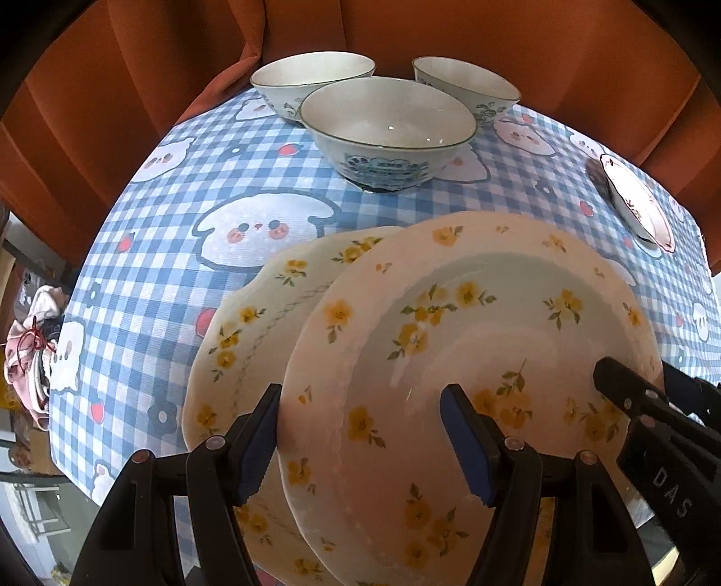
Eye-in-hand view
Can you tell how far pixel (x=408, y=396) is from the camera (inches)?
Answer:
roughly 4.7 inches
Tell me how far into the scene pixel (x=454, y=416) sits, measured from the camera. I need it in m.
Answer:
roughly 0.098 metres
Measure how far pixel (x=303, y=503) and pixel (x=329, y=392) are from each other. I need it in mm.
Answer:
roughly 45 millimetres
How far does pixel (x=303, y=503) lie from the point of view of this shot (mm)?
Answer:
roughly 83 millimetres
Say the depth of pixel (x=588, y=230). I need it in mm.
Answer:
roughly 215 millimetres
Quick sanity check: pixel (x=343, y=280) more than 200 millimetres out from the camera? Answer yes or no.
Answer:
no
